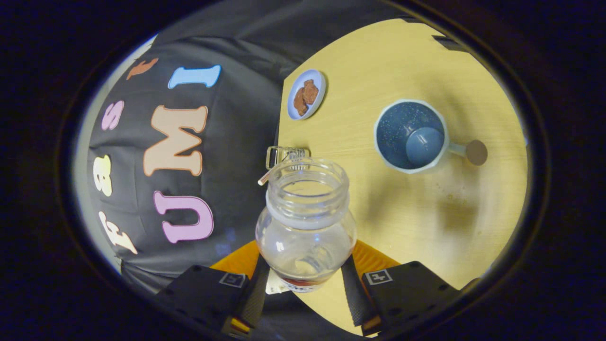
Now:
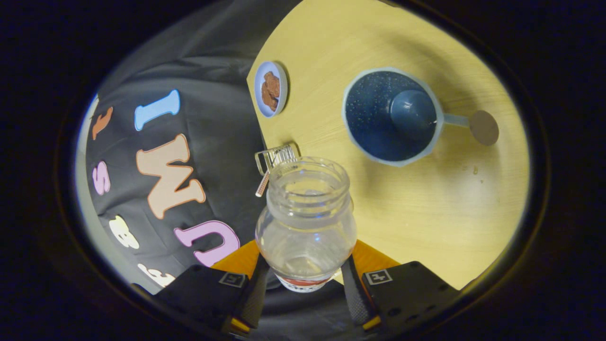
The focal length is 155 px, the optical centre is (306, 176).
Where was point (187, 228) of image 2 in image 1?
[168, 196]
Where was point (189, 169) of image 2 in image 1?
[198, 141]
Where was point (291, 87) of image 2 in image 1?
[326, 100]
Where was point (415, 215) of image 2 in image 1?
[398, 236]
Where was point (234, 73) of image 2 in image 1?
[275, 70]
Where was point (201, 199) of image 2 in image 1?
[196, 172]
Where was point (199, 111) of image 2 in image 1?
[230, 93]
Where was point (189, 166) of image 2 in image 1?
[199, 137]
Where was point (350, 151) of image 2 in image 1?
[358, 168]
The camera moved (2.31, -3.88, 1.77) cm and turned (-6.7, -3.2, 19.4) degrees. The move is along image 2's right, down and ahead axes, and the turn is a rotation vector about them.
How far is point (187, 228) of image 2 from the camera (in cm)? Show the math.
In image 1: (168, 196)
Lens distortion: too large to triangulate
Estimated depth ≈ 54.2 cm
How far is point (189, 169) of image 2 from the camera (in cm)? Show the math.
In image 1: (198, 141)
Lens distortion: too large to triangulate
Estimated depth ≈ 55.4 cm
